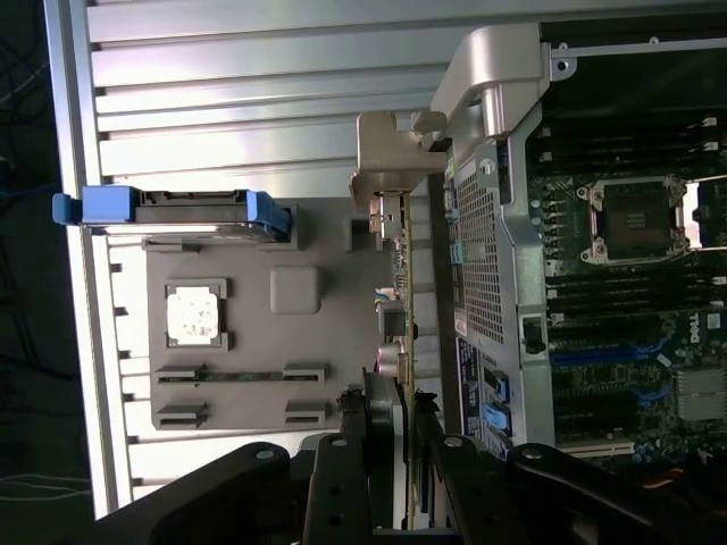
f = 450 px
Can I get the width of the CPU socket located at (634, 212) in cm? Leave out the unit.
8.3
